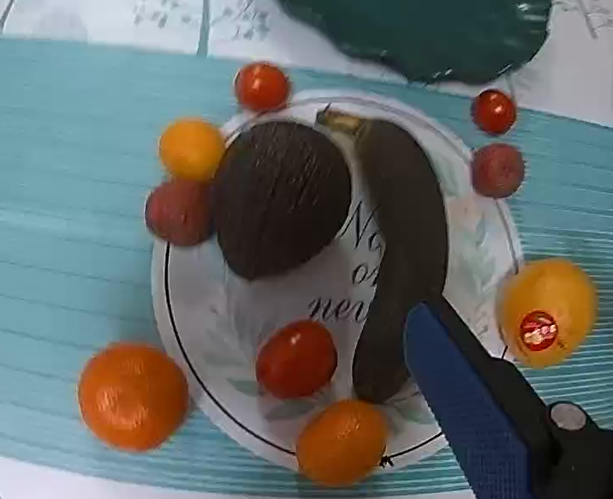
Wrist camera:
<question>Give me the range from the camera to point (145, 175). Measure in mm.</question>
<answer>Point (145, 175) sits about 253 mm away.</answer>
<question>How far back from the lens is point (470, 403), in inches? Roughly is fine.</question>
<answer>4 in or so.</answer>
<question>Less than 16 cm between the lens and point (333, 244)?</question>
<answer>nope</answer>
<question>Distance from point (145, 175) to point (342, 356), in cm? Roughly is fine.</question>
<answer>It comes to 13 cm.</answer>
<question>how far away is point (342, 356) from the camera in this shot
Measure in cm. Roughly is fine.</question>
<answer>I'd say 25 cm.</answer>
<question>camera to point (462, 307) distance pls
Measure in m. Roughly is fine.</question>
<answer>Approximately 0.27 m.</answer>
